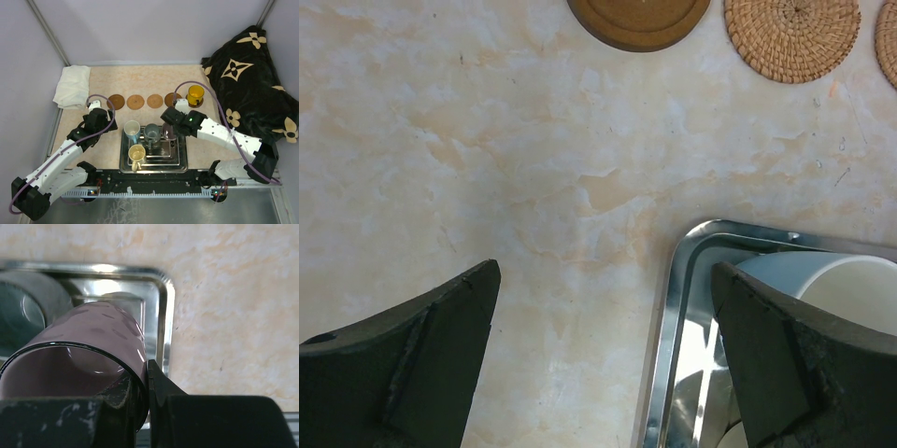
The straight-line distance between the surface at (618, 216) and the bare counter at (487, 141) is 10.6 centimetres.
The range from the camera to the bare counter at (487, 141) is 25.1 centimetres.
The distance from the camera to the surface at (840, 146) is 28.0 centimetres.
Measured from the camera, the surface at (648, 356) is 26.4 centimetres away.
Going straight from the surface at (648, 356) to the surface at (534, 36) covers 24.2 centimetres.
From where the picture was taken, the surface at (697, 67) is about 26.7 centimetres away.
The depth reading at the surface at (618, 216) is 26.1 centimetres.
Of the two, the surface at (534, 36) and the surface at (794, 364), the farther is the surface at (534, 36).
